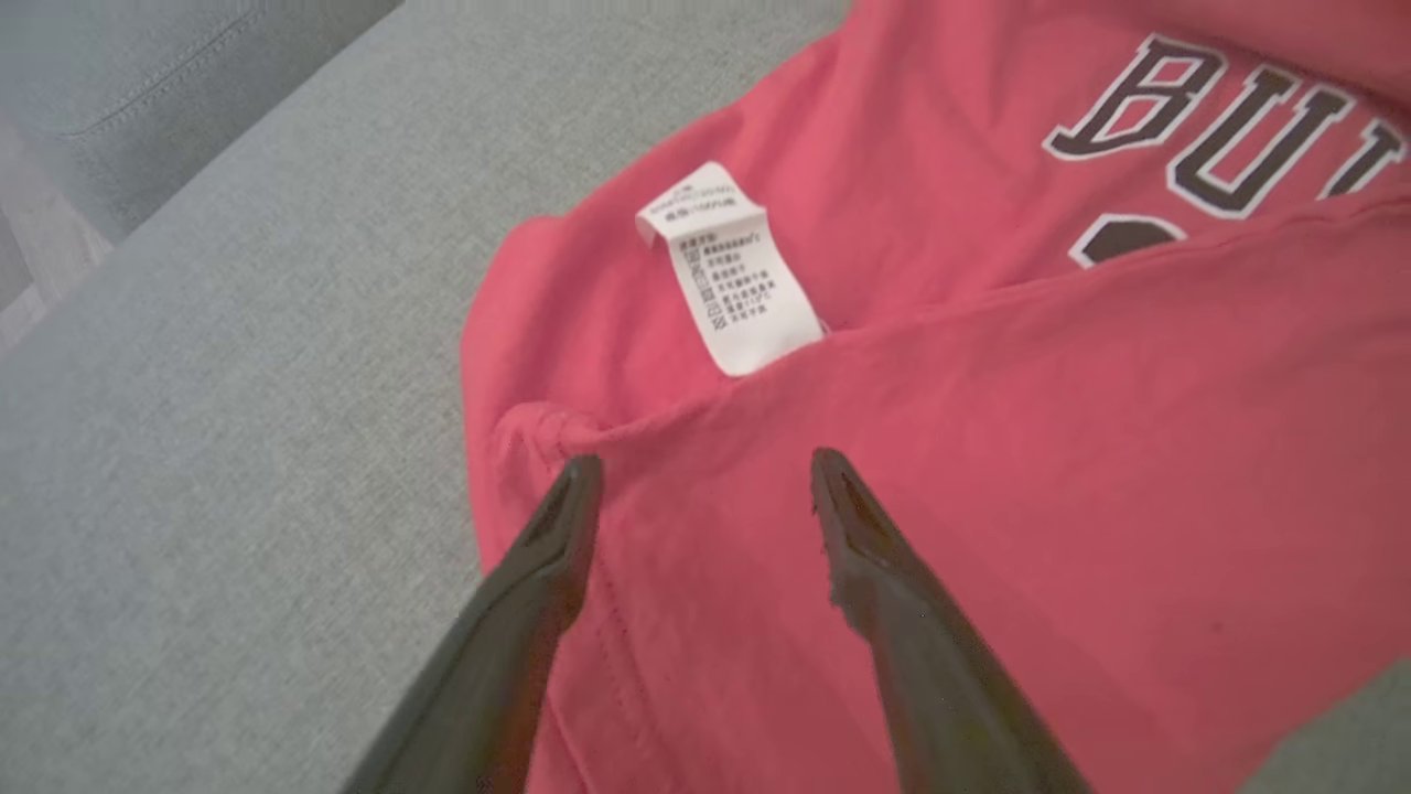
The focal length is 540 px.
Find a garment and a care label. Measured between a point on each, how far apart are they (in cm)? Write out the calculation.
Garment: pixel (1105, 378), depth ~ 12.4 cm
Care label: pixel (752, 312), depth ~ 12.1 cm
Offset across the image ~ 8.5 cm
Depth offset = 12.4 - 12.1 = 0.3 cm
Distance = sqrt(offset across the image**2 + depth offset**2) = sqrt(8.5**2 + 0.3**2) = 8.5 cm
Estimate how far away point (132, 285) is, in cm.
18.9
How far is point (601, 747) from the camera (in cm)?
10.3
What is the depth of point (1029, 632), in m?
0.113
